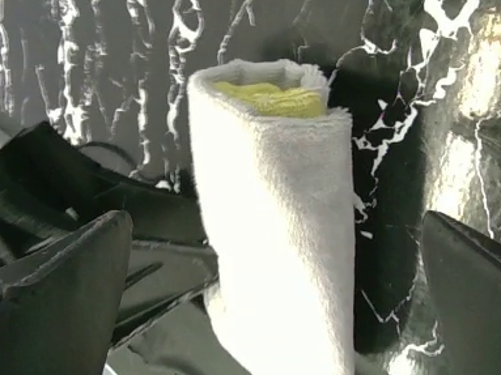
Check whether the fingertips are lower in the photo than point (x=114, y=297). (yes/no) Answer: No.
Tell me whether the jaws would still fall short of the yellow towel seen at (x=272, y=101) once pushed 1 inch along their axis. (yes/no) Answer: Yes.
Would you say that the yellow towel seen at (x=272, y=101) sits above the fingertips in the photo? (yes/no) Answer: Yes.
